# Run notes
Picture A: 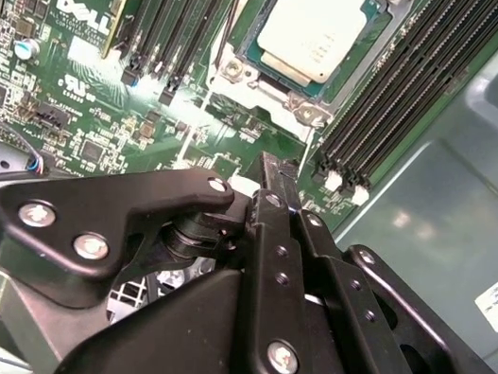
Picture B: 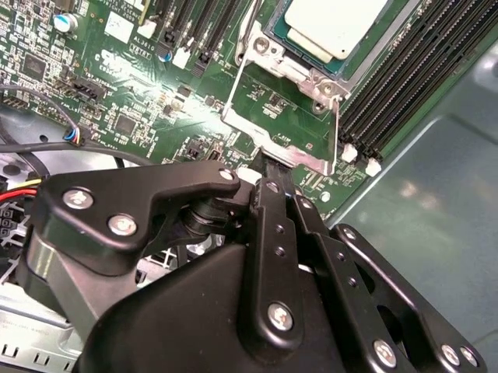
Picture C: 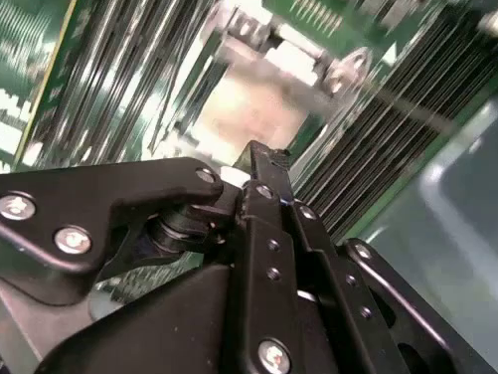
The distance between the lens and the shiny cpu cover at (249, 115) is 19.2 centimetres.
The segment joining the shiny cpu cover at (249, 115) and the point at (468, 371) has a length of 13.7 centimetres.
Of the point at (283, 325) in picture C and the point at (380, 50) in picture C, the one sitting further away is the point at (380, 50) in picture C.
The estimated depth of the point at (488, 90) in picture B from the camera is 16.7 centimetres.
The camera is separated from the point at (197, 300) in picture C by 7.5 centimetres.
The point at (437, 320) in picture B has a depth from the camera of 9.2 centimetres.
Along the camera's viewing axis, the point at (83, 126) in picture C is 19.2 centimetres out.
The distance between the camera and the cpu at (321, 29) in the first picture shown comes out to 18.3 centimetres.
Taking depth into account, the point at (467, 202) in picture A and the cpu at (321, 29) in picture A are 10.6 centimetres apart.
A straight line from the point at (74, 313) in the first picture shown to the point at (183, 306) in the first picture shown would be 2.0 centimetres long.
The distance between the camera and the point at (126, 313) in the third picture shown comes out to 6.7 centimetres.
